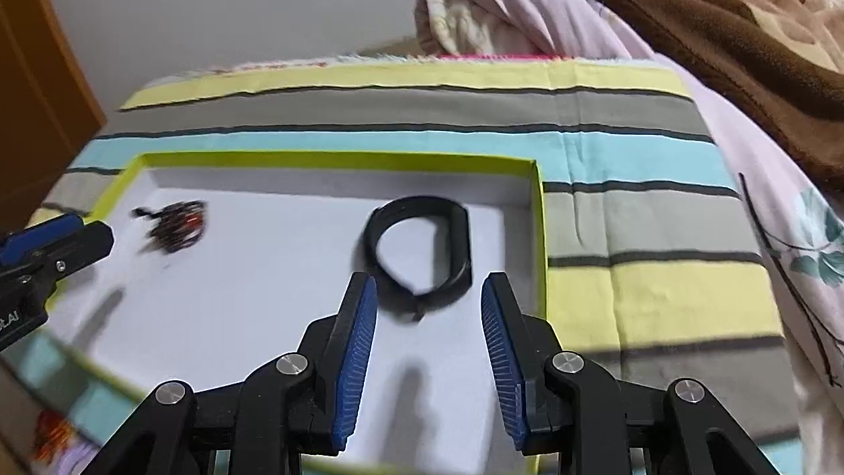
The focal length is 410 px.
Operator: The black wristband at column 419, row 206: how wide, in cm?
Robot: 4.9
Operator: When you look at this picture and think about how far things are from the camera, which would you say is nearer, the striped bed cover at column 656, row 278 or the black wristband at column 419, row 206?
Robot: striped bed cover
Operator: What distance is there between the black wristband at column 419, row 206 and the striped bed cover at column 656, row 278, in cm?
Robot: 12.9
